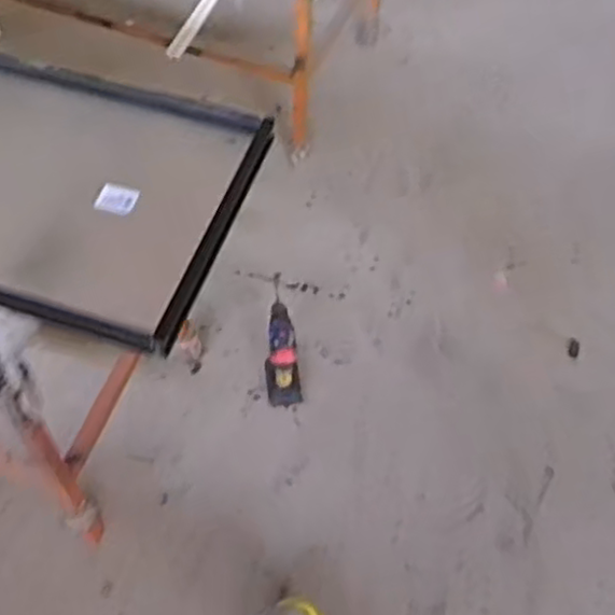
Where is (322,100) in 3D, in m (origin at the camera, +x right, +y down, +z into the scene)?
(0.045, -0.627, 2.334)

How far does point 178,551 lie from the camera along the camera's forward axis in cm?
159.9

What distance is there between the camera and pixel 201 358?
187.2cm

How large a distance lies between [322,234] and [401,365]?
0.47m

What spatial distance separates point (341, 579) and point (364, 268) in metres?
0.82

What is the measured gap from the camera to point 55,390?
5.057ft

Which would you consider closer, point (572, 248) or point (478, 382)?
point (478, 382)

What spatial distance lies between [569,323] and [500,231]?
31.1cm

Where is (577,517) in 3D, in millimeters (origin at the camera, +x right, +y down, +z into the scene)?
(571, 445, 1671)

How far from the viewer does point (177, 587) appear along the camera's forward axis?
1.56m

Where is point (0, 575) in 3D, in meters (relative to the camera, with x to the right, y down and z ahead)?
(-0.641, 0.561, 1.568)

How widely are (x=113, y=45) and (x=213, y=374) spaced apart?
1.16 meters

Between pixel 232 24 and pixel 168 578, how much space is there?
1.44 metres

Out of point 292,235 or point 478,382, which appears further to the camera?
point 292,235

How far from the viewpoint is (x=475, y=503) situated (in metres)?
1.67

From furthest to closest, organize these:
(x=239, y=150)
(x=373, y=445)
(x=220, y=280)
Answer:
(x=220, y=280) → (x=373, y=445) → (x=239, y=150)

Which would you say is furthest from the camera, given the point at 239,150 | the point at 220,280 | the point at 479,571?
the point at 220,280

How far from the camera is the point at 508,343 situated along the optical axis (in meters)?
1.84

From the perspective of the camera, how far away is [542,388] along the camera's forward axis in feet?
5.99

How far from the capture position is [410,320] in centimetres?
194.4

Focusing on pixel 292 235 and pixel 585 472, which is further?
pixel 292 235

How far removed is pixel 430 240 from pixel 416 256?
58mm

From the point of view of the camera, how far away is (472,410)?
1.82m
